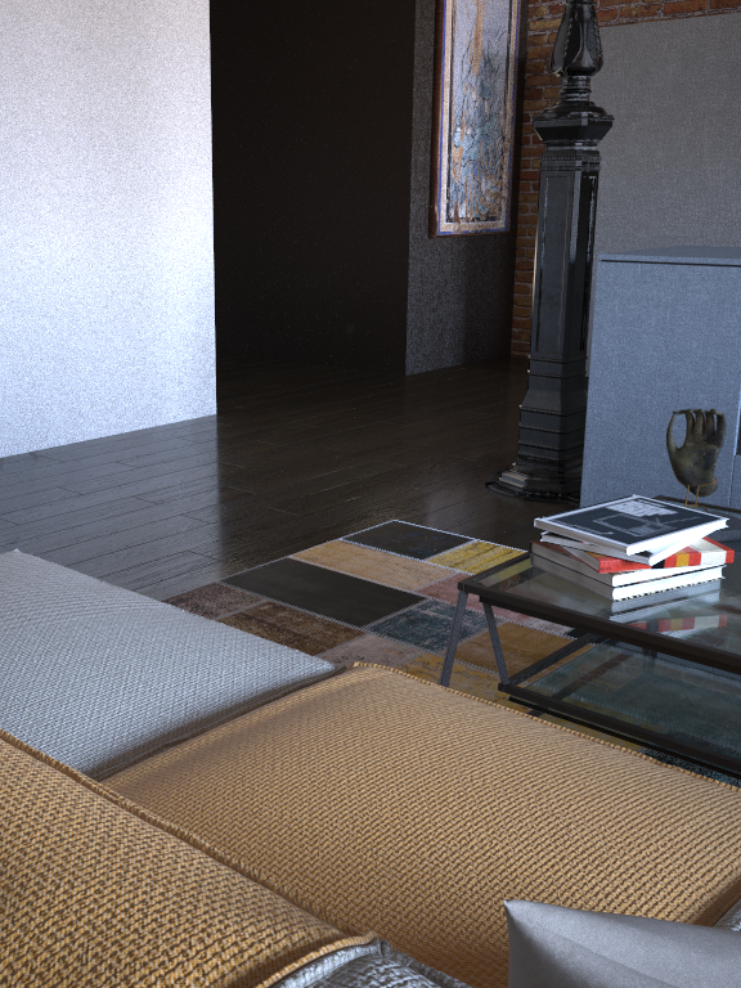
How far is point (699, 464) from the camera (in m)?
2.243
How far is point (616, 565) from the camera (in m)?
1.929
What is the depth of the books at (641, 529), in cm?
195.1
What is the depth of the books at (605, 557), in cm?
195.5
